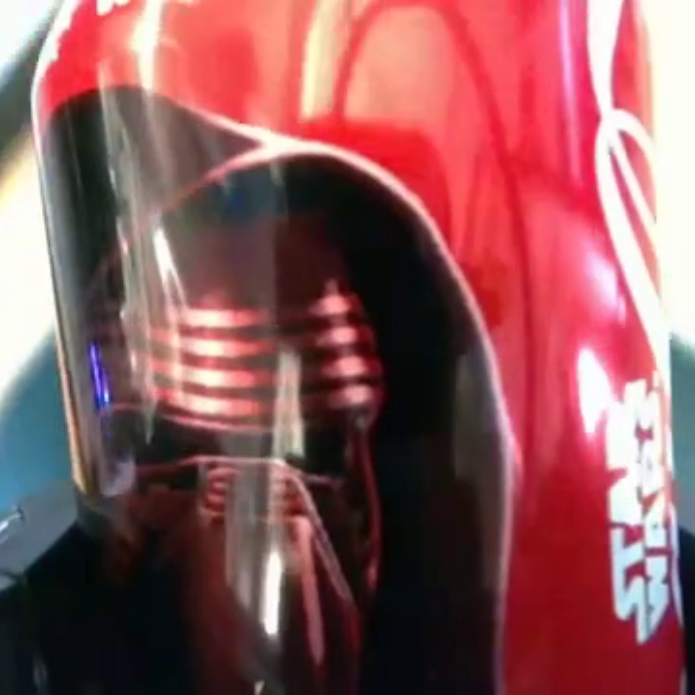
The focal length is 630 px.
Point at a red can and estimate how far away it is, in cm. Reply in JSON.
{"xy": [361, 334], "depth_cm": 6.3}
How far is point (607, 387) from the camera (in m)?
0.06
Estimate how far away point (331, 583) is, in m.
0.06
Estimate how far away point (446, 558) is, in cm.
6.3
